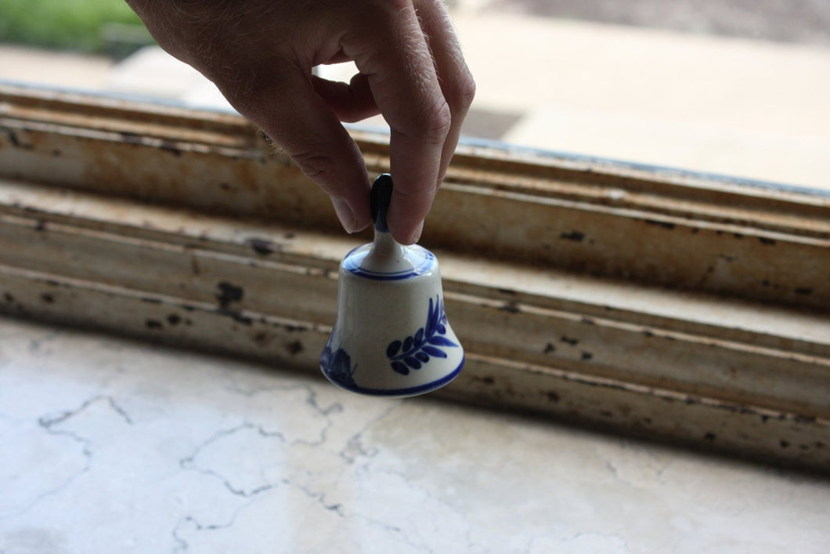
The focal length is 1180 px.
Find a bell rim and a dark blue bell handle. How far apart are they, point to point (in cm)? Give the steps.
Bell rim: at (405, 389), depth ≈ 45.3 cm
Dark blue bell handle: at (381, 202), depth ≈ 42.5 cm
Gap across the image ≈ 7.0 cm
Depth gap = 45.3 - 42.5 = 2.8 cm
Distance = sqrt(gap across the image^2 + depth gap^2) = sqrt(7.0^2 + 2.8^2) = 7.5 cm
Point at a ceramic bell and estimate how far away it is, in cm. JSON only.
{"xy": [390, 317], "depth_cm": 45.6}
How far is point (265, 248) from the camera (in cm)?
61.0
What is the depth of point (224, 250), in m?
0.619
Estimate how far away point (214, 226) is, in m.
0.628
